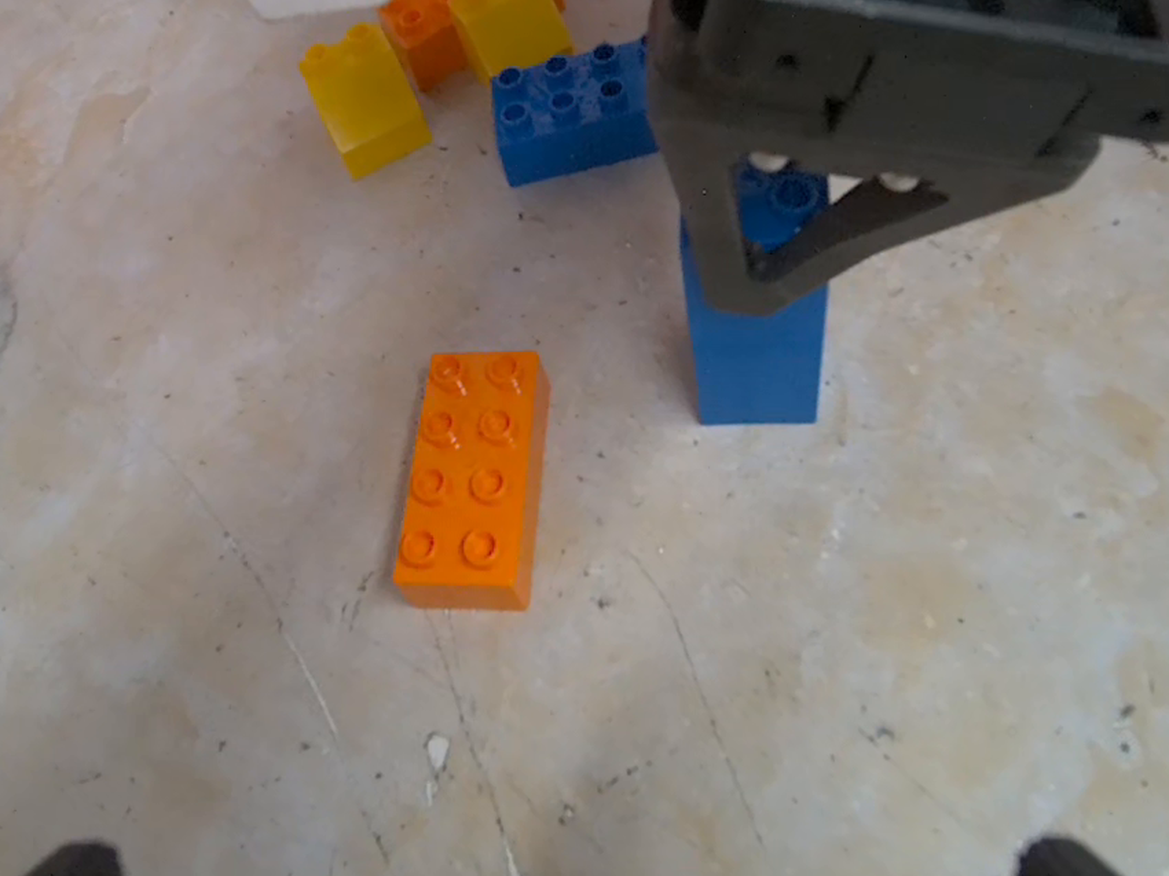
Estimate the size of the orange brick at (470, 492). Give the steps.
True size ≈ 6.5 cm
Edges: (460, 606), (484, 353)
Size in pixels = √((484 - 460)² + (606 - 353)²) = 254 px
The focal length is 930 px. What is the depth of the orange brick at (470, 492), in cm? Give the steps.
Depth = focal length · true size / size in pixels = 930 · 6.5 / 254 = 23.8 cm
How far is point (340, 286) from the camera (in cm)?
30.8
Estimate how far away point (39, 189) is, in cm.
35.7
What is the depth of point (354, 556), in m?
0.26
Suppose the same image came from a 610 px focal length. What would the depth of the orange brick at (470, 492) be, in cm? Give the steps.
Depth = focal length · true size / size in pixels = 610 · 6.5 / 254 = 15.6 cm
